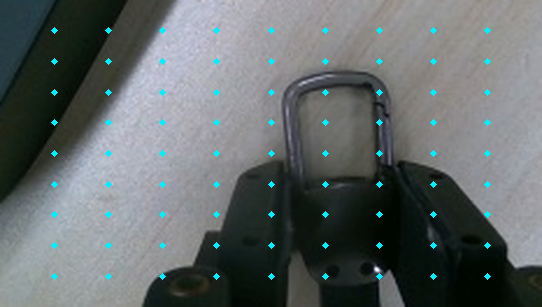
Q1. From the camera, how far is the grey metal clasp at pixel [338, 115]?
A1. Approximately 4.1 in.

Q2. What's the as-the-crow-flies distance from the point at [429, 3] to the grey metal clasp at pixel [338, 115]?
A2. Approximately 1.1 in.

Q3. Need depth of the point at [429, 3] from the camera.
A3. Approximately 3.9 in.

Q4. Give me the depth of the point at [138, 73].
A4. Approximately 4.1 in.

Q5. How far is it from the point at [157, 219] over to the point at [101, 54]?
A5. Approximately 1.4 in.

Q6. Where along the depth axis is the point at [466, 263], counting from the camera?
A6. Approximately 2.6 in.

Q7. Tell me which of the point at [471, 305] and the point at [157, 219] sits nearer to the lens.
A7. The point at [471, 305].

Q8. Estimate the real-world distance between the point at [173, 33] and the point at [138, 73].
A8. Approximately 0.4 in.

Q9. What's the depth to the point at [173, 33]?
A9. Approximately 4.0 in.

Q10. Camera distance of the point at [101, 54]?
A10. Approximately 4.1 in.

